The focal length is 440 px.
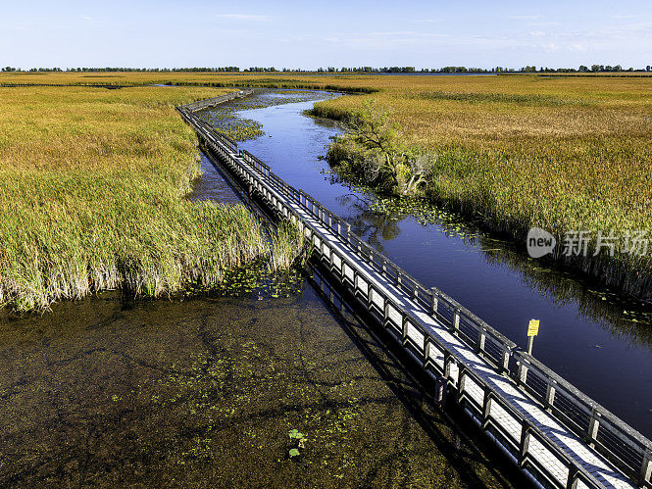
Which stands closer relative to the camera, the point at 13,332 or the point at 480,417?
the point at 480,417

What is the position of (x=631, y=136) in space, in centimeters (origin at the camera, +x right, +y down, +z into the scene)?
(2496, -880, 3442)

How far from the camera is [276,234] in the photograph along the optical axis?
19757 mm

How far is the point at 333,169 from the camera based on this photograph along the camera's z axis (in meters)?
34.5

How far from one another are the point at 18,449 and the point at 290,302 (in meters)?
7.42

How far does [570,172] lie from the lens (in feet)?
75.0

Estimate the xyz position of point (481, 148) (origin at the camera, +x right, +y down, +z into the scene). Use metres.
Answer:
(11.18, -6.88, 30.86)

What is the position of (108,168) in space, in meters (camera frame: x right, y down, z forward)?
(-12.08, -4.26, 25.25)

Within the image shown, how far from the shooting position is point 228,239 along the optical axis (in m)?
16.3

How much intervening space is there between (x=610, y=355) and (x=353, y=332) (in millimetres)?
6696

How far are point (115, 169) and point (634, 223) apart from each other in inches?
984

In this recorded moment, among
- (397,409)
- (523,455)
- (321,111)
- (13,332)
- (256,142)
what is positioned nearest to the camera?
(523,455)

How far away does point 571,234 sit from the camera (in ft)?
53.6

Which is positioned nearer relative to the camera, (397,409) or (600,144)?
(397,409)

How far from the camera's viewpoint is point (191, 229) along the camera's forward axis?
16.1 m

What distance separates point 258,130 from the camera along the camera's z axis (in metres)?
51.1

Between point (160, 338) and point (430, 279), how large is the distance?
350 inches

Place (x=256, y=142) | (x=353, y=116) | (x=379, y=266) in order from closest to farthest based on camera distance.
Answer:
(x=379, y=266), (x=353, y=116), (x=256, y=142)

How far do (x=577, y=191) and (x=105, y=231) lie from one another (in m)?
19.8

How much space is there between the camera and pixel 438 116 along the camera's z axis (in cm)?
5345

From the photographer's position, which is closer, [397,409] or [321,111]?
[397,409]

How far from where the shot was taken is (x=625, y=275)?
14.1 meters

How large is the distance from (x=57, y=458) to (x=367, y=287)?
8738mm
